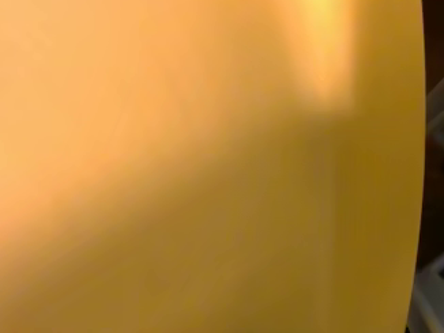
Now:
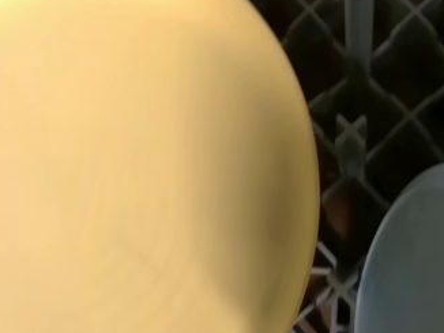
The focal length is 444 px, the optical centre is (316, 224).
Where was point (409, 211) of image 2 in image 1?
out of view
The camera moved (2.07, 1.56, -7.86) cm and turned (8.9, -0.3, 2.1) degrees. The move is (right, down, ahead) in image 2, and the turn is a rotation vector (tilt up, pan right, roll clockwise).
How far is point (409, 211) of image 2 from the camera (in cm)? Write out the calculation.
Match in image 1: out of view, so can't triangulate
Depth: about 16.0 cm
